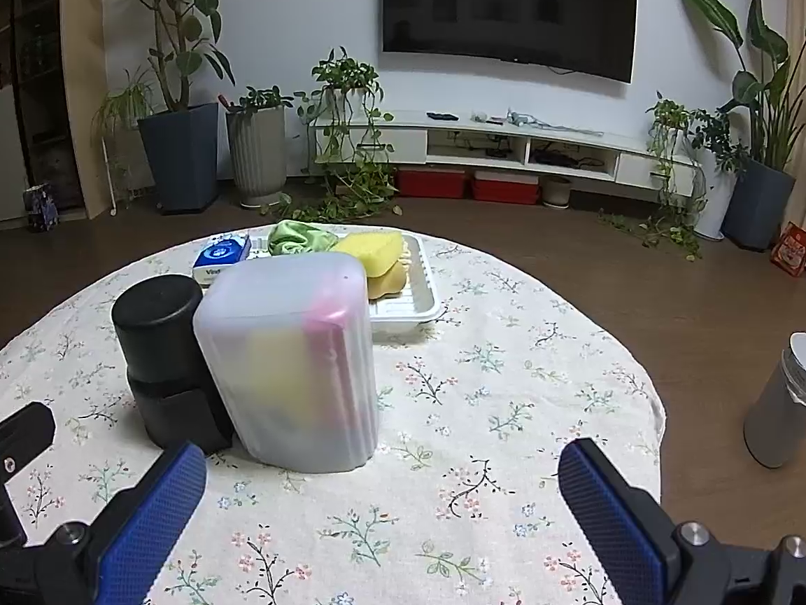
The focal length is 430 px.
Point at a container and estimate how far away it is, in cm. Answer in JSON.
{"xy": [283, 328], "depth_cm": 22.8}
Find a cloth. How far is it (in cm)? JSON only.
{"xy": [292, 237], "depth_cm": 44.9}
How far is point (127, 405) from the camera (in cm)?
32.9
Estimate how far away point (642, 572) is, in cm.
6.1
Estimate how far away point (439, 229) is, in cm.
176.5
